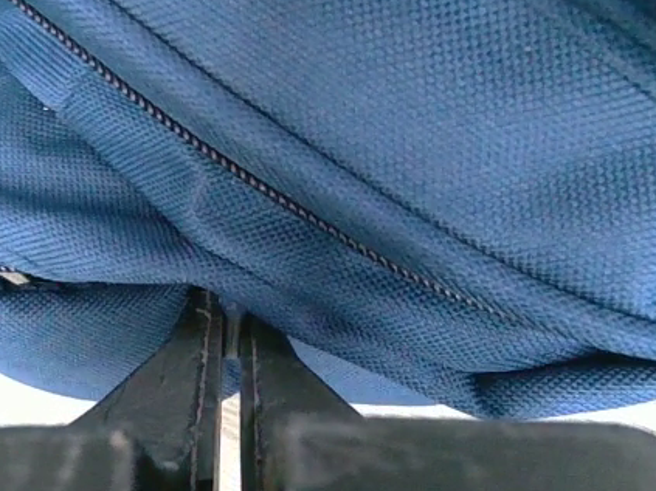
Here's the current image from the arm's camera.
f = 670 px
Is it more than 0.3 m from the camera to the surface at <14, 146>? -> no
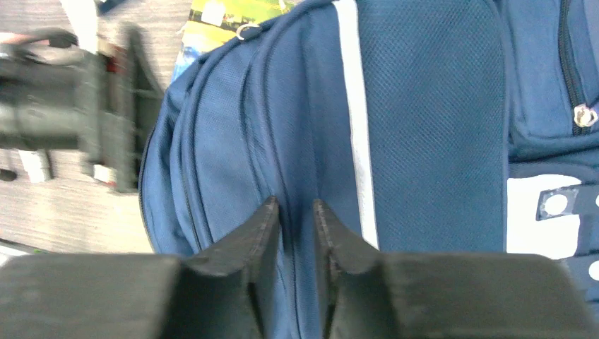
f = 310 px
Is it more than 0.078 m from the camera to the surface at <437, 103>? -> yes
